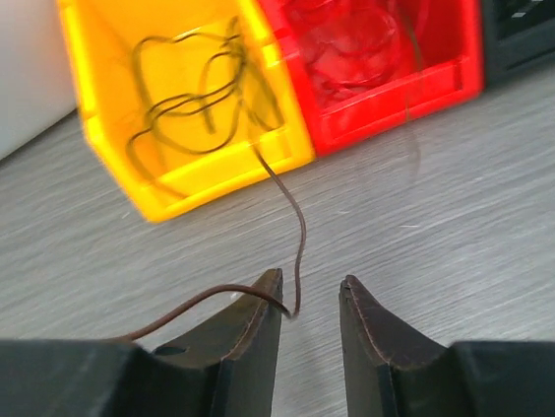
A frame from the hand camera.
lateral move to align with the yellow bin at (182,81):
10.8 centimetres to the left
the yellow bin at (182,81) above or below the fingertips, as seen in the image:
above
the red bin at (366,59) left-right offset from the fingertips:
4.1 centimetres to the right
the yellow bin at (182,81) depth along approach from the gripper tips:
21.5 centimetres
